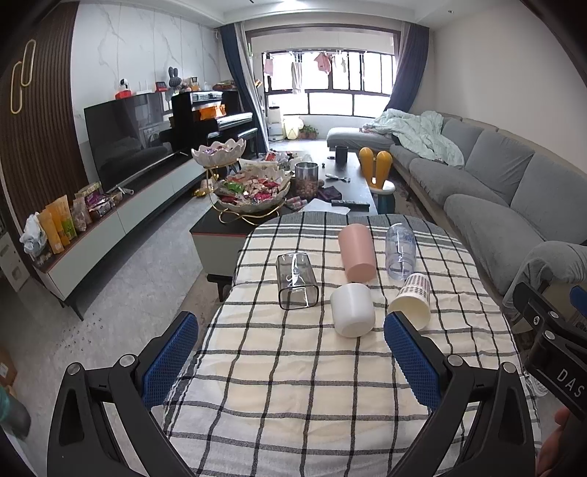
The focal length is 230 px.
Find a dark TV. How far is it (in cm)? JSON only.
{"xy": [125, 128], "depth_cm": 130.0}
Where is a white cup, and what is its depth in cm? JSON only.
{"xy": [351, 302], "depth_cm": 32.2}
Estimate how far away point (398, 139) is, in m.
2.00
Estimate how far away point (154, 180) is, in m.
1.56
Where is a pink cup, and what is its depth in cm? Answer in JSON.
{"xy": [355, 240], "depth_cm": 43.2}
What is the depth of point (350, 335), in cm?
32.0
